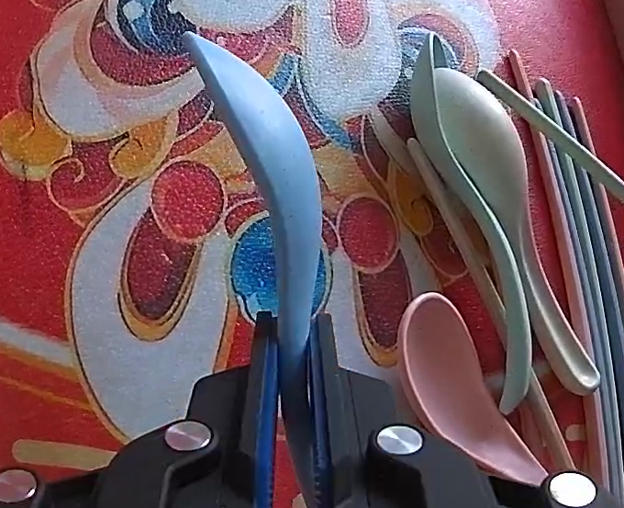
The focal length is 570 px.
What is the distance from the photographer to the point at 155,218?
0.569 ft

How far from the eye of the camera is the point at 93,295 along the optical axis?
0.16 metres

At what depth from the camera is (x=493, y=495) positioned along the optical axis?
0.243ft

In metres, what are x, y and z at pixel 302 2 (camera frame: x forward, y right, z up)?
(0.218, -0.003, 0.104)

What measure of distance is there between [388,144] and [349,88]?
2.7cm

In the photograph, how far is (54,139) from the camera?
0.17m

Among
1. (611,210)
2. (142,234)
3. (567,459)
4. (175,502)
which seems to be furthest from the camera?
(611,210)

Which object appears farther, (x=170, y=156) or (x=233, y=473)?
(x=170, y=156)

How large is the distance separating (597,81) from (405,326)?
0.719 feet

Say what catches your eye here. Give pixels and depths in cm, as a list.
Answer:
- blue spoon [273, 177]: 11.0 cm

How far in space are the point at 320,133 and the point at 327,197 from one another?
0.081ft

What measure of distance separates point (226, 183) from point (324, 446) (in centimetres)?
11.7

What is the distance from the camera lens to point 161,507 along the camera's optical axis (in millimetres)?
67

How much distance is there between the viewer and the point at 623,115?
0.29 m

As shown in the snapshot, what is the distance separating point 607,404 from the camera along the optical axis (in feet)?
0.73

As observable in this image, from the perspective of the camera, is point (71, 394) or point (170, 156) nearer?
point (71, 394)

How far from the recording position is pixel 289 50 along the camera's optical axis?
0.686ft

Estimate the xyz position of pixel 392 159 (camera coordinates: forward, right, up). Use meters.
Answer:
(0.215, 0.031, 0.036)
